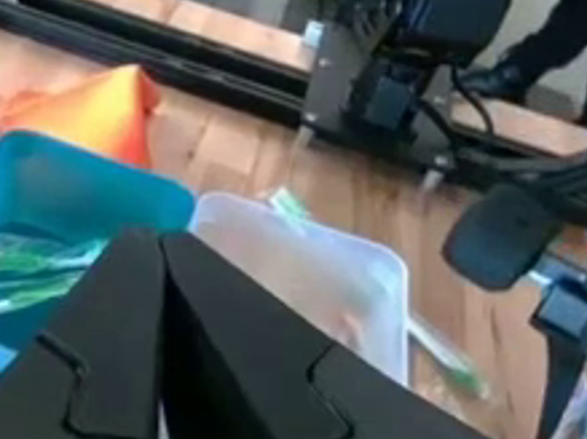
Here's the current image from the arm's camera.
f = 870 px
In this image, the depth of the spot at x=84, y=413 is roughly 6.2 cm.
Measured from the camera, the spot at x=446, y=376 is 58.2 cm away.
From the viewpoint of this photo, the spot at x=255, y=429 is 6.8 cm away.
